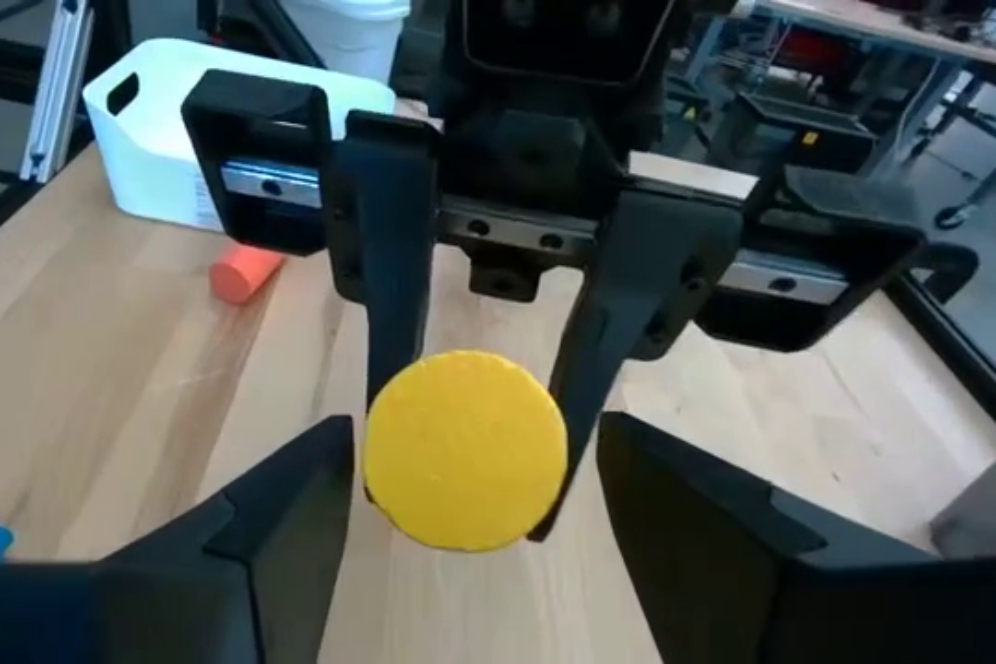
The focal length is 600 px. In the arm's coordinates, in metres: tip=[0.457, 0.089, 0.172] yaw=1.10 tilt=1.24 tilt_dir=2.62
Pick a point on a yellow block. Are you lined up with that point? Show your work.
Yellow block: at (463, 439)
Going straight down, the gripper lands: below the image
Offset right in the image ≈ -0.006 m
Offset up in the image ≈ -0.013 m (as if seen from straight overhead; perspective puts the point's pixel above the landing spot)
Image right, in the arm's axes = (cos(yaw), sin(yaw)) = (cos(1.10), sin(1.10)) = (0.454, 0.891)
Image up, in the arm's axes = (-sin(yaw), cos(yaw)) = (-0.891, 0.454)
Move = offset right × image right + offset up × image up = -0.006 × (0.454, 0.891) + (-0.013) × (-0.891, 0.454) = (0.009, -0.011) m
Target = tip + move = (0.457, 0.089) + (0.009, -0.011) = (0.466, 0.078) m
Length of the move = √(0.009² + (-0.011)²) = 0.014 m
Lined up (within 0.02 m)? 0.014 < 0.02, so yes
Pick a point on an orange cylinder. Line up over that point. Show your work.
Orange cylinder: at (242, 268)
Going straight down, the gripper lands: below the image
Offset right in the image ≈ -0.097 m
Offset up in the image ≈ 0.235 m
Image right, in the arm's axes = (cos(yaw), sin(yaw)) = (cos(1.10), sin(1.10)) = (0.454, 0.891)
Image up, in the arm's axes = (-sin(yaw), cos(yaw)) = (-0.891, 0.454)
Move = offset right × image right + offset up × image up = -0.097 × (0.454, 0.891) + 0.235 × (-0.891, 0.454) = (-0.253, 0.020) m
Target = tip + move = (0.457, 0.089) + (-0.253, 0.020) = (0.204, 0.109) m
Length of the move = √((-0.253)² + 0.020²) = 0.254 m
Lined up to begin with (within 0.02 m)? 0.254 ≥ 0.02, so no
